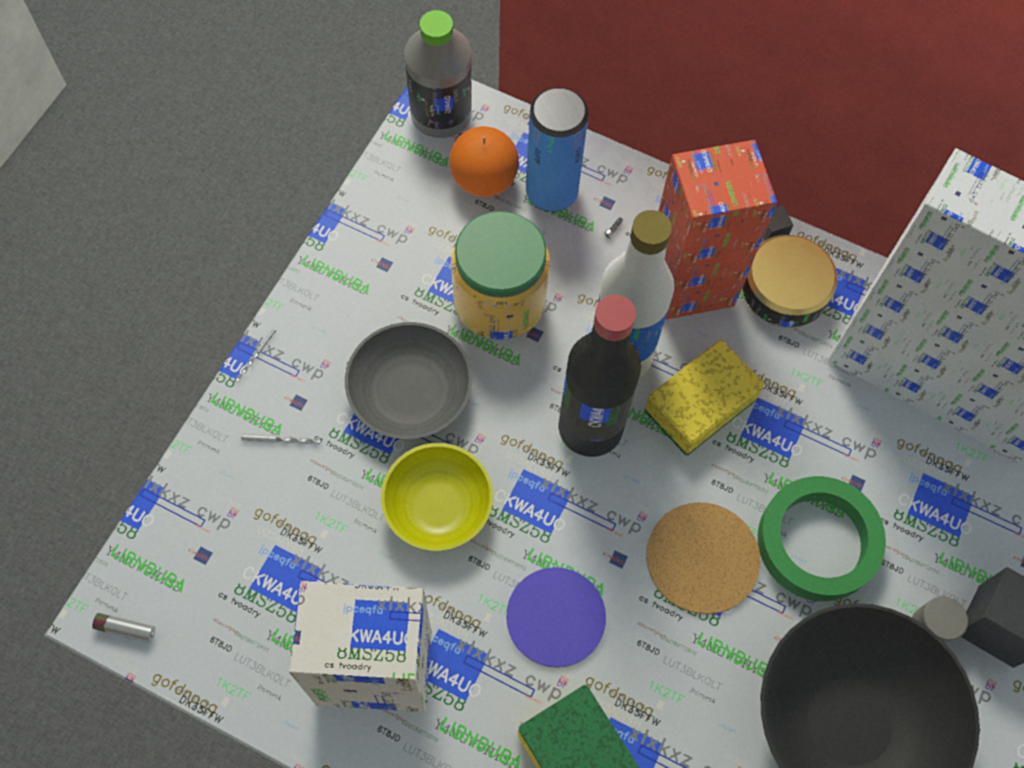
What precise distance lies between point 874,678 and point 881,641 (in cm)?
3.4

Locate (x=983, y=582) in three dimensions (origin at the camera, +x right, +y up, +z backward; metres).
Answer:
(0.406, -0.171, -1.056)

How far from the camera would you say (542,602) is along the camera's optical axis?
1.05 metres

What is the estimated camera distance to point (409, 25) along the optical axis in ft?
7.67

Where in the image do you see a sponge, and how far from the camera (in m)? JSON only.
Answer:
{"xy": [703, 397], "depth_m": 1.094}

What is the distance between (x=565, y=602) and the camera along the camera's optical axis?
1.05 metres

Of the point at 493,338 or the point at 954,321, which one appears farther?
the point at 493,338

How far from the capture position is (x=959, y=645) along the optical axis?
104.7 cm

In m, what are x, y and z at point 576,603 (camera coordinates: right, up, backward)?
(0.055, -0.188, -1.050)

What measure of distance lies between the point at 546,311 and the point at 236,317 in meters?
1.05

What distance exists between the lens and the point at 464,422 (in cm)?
111.8

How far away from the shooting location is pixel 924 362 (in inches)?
41.88

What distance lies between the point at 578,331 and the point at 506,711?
0.36m

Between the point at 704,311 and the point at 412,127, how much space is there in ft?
1.15

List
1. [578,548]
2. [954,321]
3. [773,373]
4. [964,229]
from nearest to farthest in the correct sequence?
[964,229] → [954,321] → [578,548] → [773,373]

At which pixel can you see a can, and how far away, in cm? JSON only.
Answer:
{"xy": [790, 281], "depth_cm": 114.3}

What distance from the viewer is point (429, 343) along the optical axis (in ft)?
3.72

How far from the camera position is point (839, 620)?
3.320 feet

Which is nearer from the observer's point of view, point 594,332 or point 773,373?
point 594,332
